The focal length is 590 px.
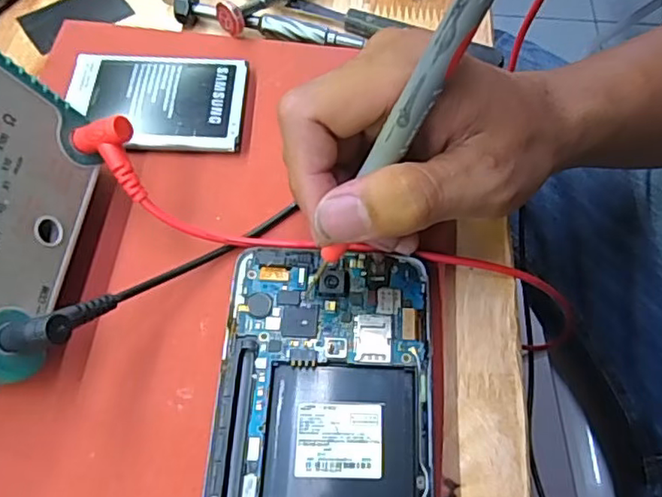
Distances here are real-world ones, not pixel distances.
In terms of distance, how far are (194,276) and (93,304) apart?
0.042m

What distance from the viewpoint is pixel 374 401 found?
21.9cm

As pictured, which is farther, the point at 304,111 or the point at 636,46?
the point at 636,46

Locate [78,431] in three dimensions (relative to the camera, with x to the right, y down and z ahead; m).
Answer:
(-0.088, 0.064, 0.216)

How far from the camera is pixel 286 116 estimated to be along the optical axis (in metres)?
0.187

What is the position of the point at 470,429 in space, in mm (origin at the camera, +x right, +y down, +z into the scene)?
(53, 69, 223)

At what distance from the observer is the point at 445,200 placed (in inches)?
7.26

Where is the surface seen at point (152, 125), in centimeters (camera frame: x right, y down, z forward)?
(-7.8, -5.5, 26.7)

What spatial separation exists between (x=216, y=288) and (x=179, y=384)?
39 mm

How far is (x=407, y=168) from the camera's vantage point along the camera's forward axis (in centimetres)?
18.2

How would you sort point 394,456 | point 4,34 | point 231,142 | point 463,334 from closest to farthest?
1. point 394,456
2. point 463,334
3. point 231,142
4. point 4,34

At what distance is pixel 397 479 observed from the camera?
20.6cm

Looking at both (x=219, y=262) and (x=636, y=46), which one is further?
(x=636, y=46)

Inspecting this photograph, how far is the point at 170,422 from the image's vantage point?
0.218 m

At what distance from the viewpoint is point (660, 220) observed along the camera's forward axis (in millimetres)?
444

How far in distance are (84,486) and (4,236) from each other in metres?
0.088

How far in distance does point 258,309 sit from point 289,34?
152 mm

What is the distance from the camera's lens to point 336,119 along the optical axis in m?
0.185

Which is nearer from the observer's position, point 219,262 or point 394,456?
point 394,456

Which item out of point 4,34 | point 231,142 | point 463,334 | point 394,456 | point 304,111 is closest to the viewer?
point 304,111

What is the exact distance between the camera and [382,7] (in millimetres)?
324

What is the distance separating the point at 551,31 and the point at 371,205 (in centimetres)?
138.0
